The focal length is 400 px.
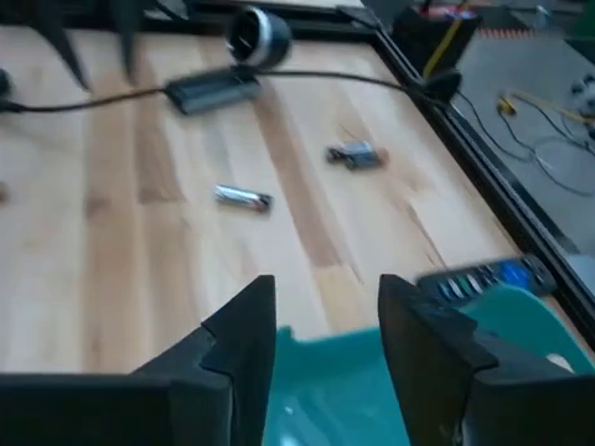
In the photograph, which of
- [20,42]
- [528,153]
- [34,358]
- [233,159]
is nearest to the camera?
[34,358]

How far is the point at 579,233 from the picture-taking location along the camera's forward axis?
1.934m

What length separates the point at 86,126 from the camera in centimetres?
38.3

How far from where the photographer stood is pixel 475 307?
0.915 feet

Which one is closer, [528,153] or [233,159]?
[233,159]

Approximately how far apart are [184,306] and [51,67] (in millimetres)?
327

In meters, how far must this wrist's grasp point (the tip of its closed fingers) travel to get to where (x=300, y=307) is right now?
0.209

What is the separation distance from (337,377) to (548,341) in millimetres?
137

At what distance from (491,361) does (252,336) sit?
4.0 centimetres

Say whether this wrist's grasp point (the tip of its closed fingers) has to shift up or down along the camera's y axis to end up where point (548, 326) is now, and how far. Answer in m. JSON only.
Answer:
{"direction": "down", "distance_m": 0.047}

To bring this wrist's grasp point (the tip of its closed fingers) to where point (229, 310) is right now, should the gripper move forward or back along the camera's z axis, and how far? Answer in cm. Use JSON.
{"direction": "back", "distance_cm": 2.8}

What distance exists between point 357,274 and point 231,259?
0.355 ft

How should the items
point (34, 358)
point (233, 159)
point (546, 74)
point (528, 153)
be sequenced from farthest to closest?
1. point (546, 74)
2. point (528, 153)
3. point (233, 159)
4. point (34, 358)

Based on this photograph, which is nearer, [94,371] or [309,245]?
[94,371]

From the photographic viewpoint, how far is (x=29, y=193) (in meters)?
0.322

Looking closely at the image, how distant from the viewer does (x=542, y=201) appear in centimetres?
203.1

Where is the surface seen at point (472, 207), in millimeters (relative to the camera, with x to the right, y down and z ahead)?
(188, -17, 433)

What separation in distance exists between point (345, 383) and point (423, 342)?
0.738 ft

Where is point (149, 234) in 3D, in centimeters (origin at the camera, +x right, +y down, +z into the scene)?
(-12.1, 1.0, 32.4)

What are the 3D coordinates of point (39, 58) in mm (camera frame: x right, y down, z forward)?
(-286, -182, 432)

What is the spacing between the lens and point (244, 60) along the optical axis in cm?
43.2

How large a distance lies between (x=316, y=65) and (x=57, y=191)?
371 mm

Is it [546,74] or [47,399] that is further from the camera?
[546,74]

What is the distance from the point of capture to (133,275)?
11.72 inches

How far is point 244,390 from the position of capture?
0.227 ft

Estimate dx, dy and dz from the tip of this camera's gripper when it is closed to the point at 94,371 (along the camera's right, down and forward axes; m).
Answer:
(-0.138, 0.076, 0.141)

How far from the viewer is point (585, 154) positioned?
7.909 feet
